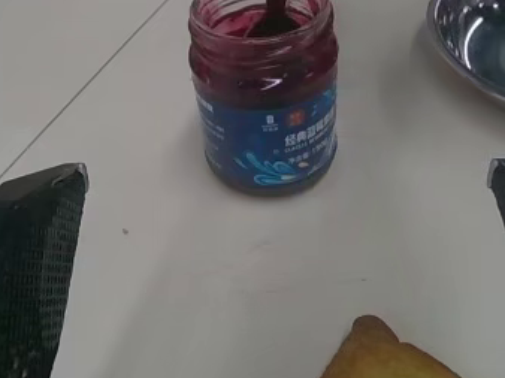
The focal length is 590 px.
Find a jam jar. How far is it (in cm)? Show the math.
Pixel: (263, 88)
Opposite edges: (195, 84), (335, 79)
Size in pixels = sqrt((335 - 195)^2 + (84 - 79)^2) = 140 px
Actual size: about 5.3 cm
Depth = focal length * actual size / size in pixels = 590 * 5.3 / 140 = 22.3 cm
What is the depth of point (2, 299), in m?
0.07
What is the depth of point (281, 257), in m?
0.24
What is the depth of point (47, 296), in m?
0.08
